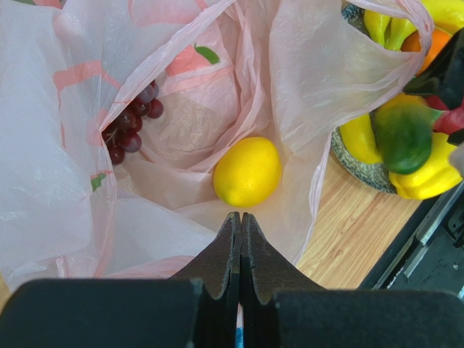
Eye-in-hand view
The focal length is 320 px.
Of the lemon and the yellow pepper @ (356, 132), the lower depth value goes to the lemon.
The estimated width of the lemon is 0.079 meters.
